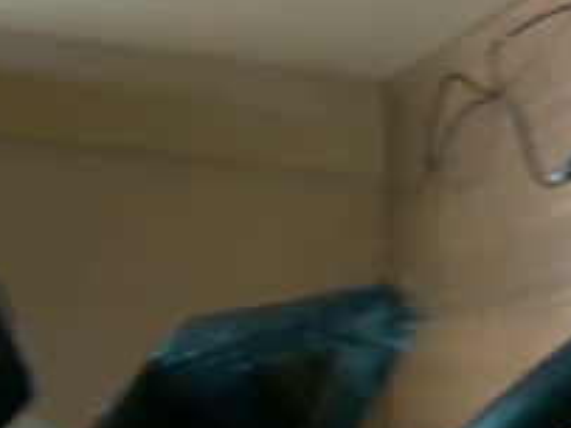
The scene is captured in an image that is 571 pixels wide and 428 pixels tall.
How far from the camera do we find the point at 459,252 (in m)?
0.877

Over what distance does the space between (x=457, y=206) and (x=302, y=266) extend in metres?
0.197

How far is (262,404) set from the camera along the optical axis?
0.262 m

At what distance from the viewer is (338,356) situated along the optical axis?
0.815ft

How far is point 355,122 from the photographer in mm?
1026

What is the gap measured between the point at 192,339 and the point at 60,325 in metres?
0.685

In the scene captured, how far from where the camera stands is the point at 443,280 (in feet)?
2.965

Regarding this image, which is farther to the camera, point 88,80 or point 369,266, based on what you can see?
point 369,266

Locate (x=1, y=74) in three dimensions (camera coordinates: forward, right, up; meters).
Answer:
(0.913, -0.276, 0.138)

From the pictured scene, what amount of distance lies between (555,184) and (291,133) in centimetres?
34.8

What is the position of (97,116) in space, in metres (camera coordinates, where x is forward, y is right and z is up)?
(0.939, -0.188, 0.099)

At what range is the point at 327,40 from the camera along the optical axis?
918 millimetres

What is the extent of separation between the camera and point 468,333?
2.798ft

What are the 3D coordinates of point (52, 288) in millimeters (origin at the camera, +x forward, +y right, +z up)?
(918, -225, -71)

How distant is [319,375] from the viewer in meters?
0.254

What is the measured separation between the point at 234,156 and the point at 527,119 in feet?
1.094

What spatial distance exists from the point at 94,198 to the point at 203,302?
0.154 m

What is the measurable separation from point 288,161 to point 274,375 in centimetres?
74.9

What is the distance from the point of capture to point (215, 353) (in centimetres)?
25.8
